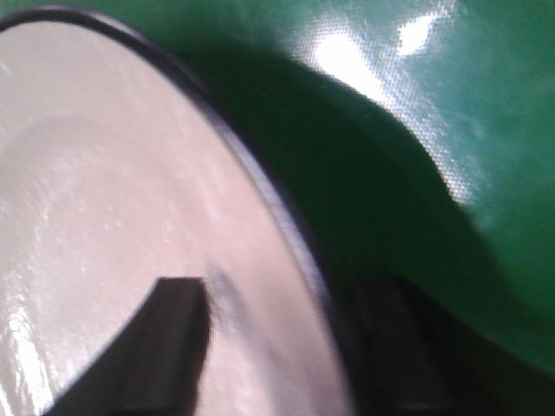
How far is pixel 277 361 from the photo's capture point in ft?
0.34

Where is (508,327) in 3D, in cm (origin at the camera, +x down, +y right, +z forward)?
(3.3, 5.7, 10.7)

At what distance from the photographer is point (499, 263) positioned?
0.10 m

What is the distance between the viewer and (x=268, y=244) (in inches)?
3.90

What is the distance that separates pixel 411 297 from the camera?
3.71 inches

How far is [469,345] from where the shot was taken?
0.08 m

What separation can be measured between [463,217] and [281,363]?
0.06 meters

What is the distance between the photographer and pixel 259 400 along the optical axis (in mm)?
115

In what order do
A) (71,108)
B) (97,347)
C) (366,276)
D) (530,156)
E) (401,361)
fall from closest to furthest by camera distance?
(401,361) < (530,156) < (366,276) < (71,108) < (97,347)

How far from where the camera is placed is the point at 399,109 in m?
0.11

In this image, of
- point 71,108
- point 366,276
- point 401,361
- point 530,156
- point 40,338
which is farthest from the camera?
point 40,338

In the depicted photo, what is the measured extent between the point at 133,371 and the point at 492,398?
2.24 inches

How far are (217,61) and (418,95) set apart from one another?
2.71 inches

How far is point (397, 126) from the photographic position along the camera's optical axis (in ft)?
0.37

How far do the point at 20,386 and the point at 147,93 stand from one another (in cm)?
15.6

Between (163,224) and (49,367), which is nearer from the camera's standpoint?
(163,224)

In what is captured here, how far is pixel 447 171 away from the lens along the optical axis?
10.9cm

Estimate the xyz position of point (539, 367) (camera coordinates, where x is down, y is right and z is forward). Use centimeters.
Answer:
(4.2, 6.3, 10.4)

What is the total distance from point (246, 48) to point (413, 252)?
0.08m

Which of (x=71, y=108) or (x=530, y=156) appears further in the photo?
(x=71, y=108)

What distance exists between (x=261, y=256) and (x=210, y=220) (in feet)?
0.08

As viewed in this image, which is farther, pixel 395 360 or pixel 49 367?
pixel 49 367

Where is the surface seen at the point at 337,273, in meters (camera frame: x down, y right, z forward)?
(0.022, 0.017, 0.122)
